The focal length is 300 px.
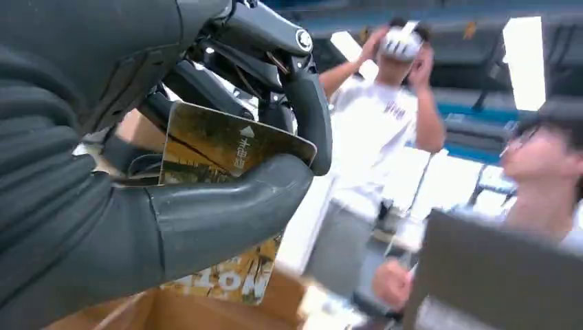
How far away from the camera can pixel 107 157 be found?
1.111 metres

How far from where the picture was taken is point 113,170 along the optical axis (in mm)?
1070
